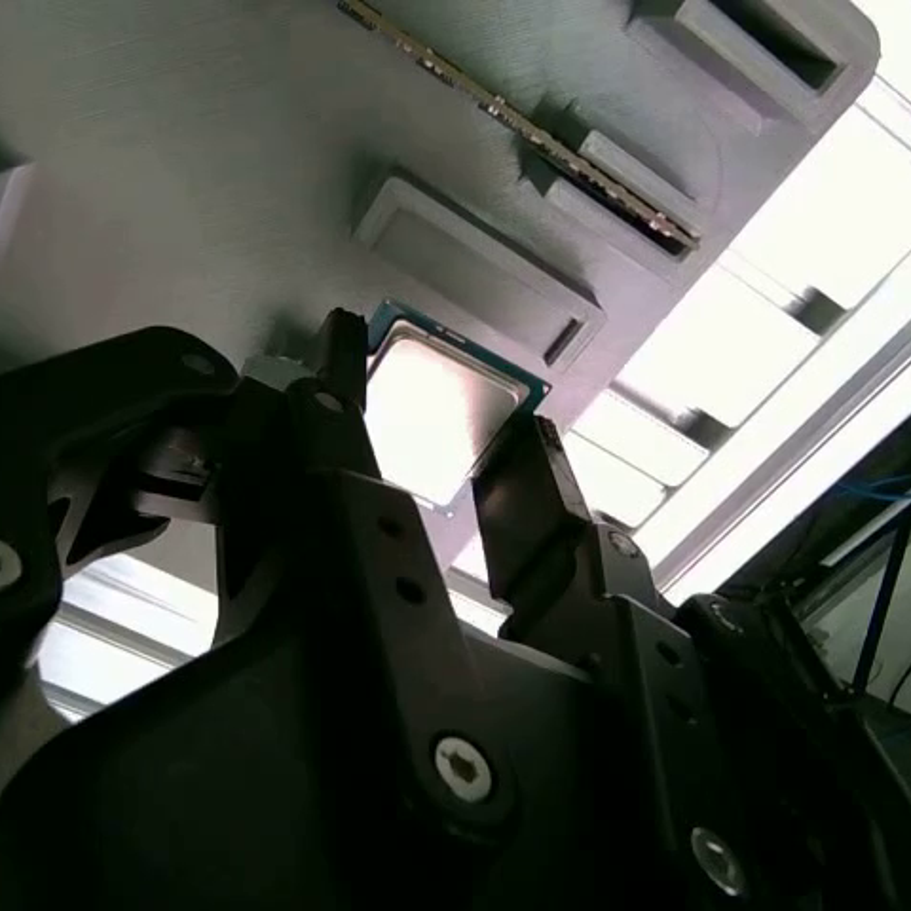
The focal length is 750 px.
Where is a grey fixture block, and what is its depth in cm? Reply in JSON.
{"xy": [492, 283], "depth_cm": 16.6}
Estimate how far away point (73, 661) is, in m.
0.26
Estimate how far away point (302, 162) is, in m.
0.16
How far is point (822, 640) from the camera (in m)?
1.20
